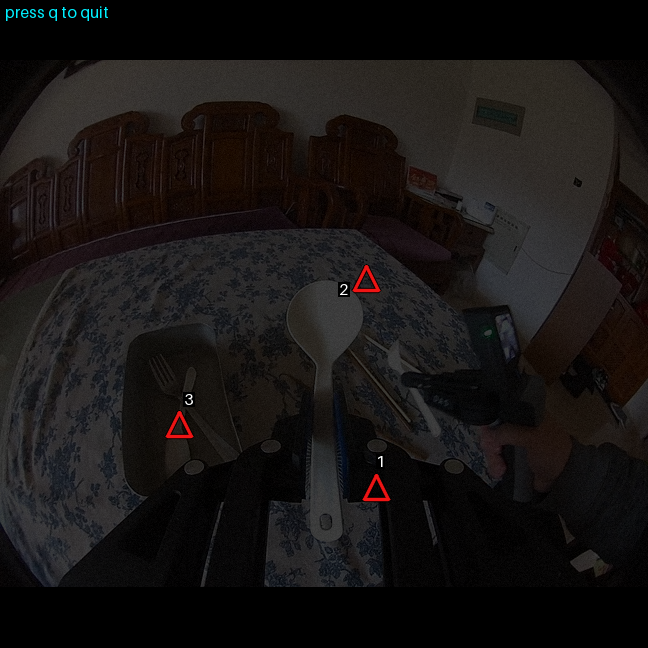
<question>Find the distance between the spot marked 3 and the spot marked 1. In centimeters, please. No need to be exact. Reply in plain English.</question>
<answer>Roughly 25 cm.</answer>
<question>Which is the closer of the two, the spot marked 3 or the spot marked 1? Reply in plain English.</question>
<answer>The spot marked 1, it seems.</answer>
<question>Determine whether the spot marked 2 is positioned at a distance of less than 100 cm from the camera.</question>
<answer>Yes.</answer>
